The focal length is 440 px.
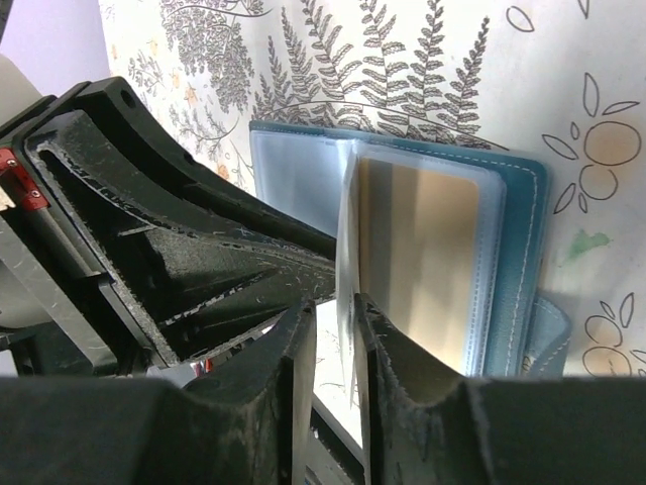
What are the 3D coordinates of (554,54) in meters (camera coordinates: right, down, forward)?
(0.060, -0.048, 0.110)

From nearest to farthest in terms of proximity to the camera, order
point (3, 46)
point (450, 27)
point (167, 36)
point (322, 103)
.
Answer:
point (450, 27), point (322, 103), point (167, 36), point (3, 46)

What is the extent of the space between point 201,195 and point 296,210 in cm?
6.0

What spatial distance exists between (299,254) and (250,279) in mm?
22

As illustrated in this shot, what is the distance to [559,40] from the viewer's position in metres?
0.108

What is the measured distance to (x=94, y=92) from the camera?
0.154 metres

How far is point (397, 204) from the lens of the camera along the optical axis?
16.1 centimetres

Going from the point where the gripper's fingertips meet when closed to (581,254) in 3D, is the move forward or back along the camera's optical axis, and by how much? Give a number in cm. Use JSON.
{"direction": "back", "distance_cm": 3.3}

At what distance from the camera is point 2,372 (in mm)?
329

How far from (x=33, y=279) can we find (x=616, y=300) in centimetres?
17.3

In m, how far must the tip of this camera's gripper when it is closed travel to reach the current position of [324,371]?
0.123

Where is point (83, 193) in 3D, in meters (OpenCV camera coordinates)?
(-0.074, -0.015, 0.136)

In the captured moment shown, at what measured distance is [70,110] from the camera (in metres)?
0.151

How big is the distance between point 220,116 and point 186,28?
6.6 centimetres

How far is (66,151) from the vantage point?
0.410 feet

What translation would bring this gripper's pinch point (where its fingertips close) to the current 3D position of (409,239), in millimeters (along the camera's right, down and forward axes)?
(28, -21, 12)

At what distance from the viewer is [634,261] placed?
0.348 ft

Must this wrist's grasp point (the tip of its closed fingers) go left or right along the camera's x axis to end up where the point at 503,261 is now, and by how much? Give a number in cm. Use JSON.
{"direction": "right", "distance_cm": 5.1}

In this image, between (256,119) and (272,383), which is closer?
(272,383)

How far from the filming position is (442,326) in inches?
6.21

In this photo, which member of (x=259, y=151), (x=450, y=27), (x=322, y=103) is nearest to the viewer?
(x=450, y=27)

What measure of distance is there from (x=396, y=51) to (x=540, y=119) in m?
0.059

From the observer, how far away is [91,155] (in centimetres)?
13.3

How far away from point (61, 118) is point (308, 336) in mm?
102

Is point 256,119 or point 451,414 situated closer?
point 451,414

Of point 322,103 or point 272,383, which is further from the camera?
point 322,103

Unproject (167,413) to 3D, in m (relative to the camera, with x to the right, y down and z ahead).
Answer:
(-0.012, 0.014, 0.035)
